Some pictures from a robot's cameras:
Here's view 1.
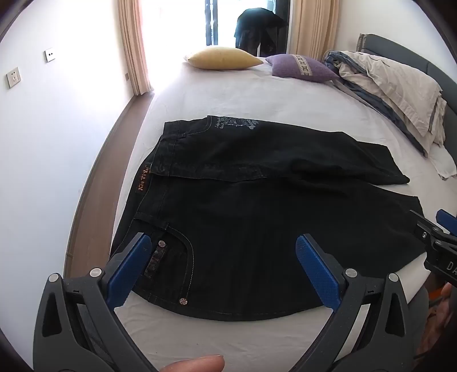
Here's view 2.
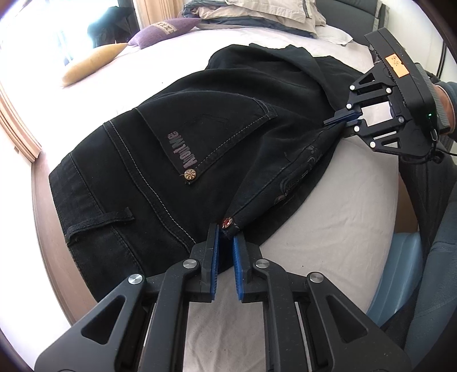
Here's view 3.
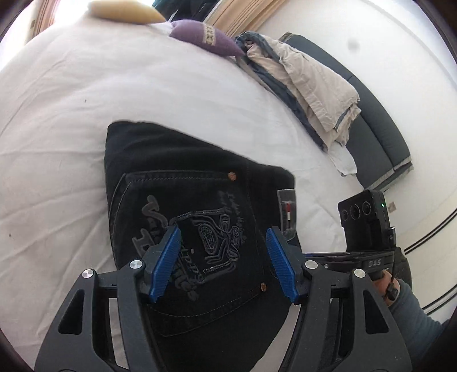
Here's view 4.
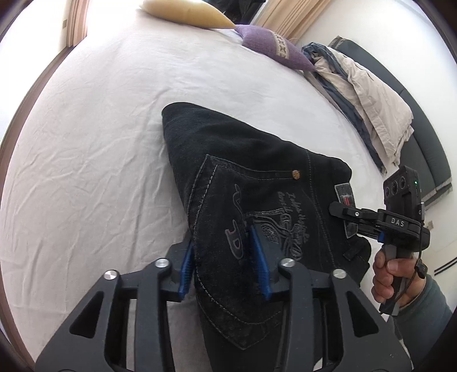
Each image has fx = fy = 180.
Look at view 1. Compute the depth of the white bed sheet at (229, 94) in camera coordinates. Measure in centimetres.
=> 65.9 cm.
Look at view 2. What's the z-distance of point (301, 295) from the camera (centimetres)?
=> 6.2 cm.
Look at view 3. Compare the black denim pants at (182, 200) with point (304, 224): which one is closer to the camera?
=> The black denim pants at (182, 200).
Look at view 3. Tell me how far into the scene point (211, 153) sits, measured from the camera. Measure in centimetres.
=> 21.3 cm.
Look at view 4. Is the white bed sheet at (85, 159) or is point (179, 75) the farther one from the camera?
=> Point (179, 75).
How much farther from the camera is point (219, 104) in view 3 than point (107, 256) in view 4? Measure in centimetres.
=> 32.4 cm.
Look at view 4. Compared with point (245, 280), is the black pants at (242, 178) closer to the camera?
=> No.
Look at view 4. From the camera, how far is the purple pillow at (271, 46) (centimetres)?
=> 65.0 cm.
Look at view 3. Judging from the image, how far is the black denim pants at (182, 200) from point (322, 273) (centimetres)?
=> 13.8 cm.
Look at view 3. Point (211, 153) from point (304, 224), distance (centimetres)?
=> 28.7 cm.
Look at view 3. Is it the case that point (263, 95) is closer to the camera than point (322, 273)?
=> No.
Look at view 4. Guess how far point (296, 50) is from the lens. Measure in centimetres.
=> 70.5 cm.
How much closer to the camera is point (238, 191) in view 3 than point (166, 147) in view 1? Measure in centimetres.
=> 16.6 cm.
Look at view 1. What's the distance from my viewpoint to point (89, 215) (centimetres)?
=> 106.5 cm.
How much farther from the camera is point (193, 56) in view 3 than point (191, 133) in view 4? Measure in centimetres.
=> 42.4 cm.
